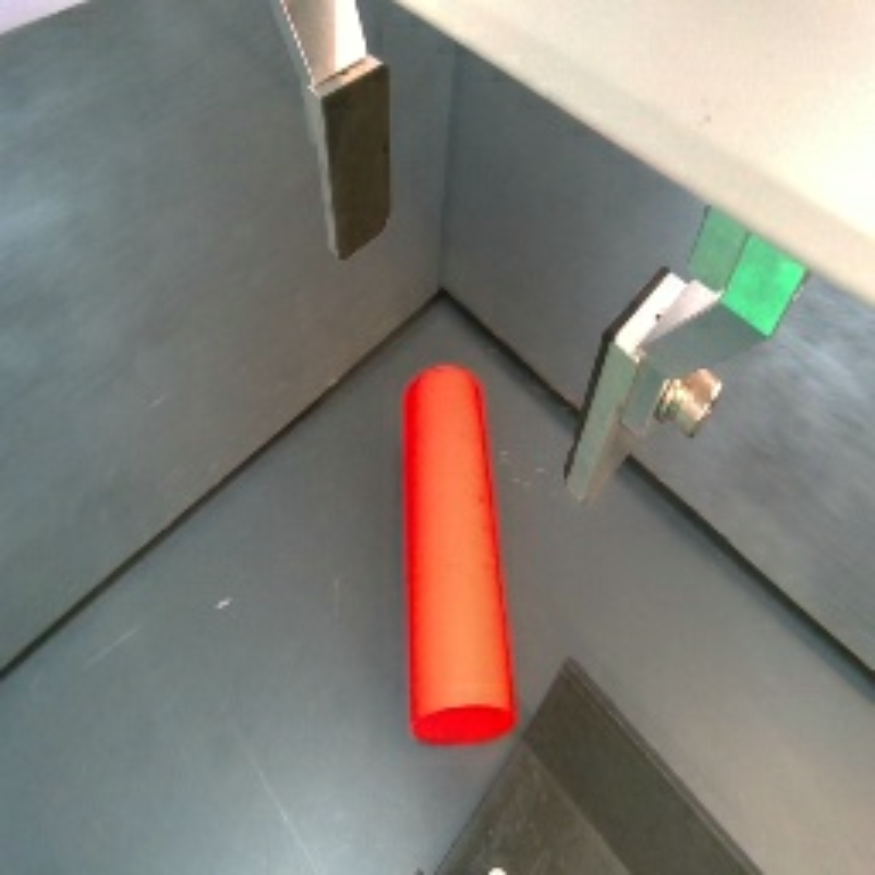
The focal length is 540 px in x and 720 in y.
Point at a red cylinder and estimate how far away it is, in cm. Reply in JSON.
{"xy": [459, 647], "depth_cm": 24.3}
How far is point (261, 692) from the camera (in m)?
0.28
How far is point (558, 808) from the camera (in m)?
0.25
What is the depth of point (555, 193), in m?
0.36
